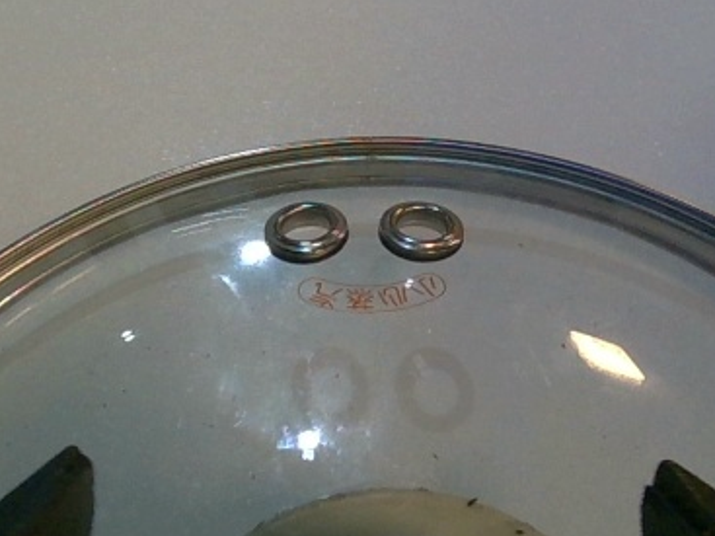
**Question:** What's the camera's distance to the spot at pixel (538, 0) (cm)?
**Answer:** 22.9 cm

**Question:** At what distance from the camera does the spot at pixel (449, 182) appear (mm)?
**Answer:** 173 mm

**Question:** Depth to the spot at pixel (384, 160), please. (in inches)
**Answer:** 6.8 in

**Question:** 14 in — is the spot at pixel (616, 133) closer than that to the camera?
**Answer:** yes

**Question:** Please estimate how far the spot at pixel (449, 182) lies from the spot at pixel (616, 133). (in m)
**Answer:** 0.053 m

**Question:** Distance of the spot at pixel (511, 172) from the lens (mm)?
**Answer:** 171 mm

